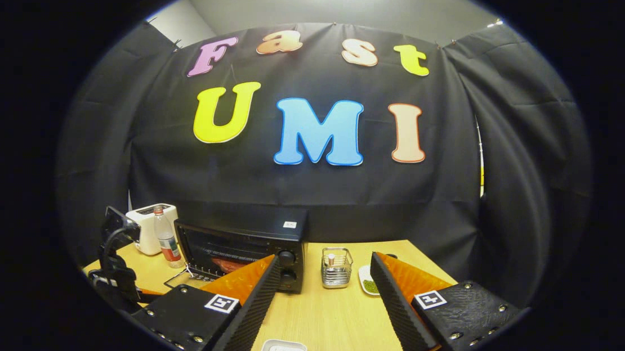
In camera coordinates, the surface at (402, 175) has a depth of 656 millimetres.
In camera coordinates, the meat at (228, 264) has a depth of 351 millimetres.
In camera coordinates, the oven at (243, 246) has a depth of 352 millimetres.
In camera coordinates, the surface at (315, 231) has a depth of 677 millimetres.
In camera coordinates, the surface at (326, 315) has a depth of 277 millimetres.
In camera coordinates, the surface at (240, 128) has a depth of 679 millimetres.
